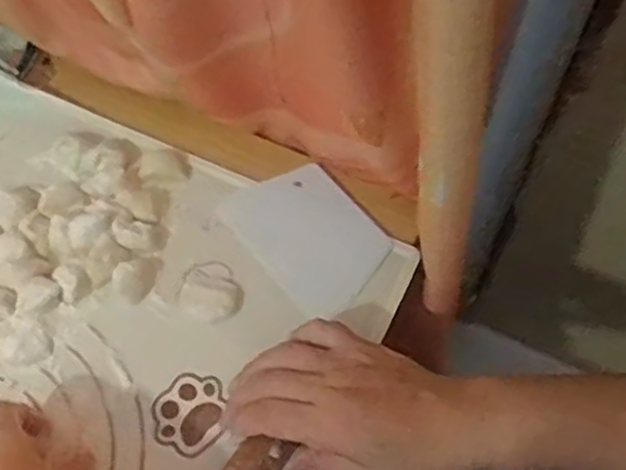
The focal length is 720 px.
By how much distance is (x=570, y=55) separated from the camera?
0.64 meters

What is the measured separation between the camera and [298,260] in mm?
505

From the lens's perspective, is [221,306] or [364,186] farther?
[364,186]

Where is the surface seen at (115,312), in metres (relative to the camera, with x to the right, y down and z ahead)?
(-0.134, 0.052, 0.489)

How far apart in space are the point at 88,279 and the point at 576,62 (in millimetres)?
458

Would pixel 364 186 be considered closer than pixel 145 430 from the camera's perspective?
No

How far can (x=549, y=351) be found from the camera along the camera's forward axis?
1.03 metres

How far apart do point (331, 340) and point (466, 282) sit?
1.820 ft

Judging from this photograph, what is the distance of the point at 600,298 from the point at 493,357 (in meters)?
0.26

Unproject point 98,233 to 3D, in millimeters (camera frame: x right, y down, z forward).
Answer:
(-149, -1, 501)

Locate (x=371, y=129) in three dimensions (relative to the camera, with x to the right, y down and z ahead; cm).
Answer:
(3.4, -6.2, 42.6)

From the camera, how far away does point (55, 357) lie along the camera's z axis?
1.555 feet

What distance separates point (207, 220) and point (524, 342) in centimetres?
65.9

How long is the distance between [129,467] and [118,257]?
5.47 inches

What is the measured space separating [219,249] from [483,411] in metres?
0.21

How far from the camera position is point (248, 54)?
464 mm

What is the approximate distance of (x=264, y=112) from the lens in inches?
20.81

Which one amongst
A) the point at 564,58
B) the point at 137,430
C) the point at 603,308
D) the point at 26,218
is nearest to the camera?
the point at 137,430

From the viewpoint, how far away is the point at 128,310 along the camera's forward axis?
0.49 m

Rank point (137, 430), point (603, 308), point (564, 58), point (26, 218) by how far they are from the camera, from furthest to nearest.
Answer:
point (603, 308), point (564, 58), point (26, 218), point (137, 430)

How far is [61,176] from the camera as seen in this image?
54.3 cm

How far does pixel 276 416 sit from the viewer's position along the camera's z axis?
0.40 m
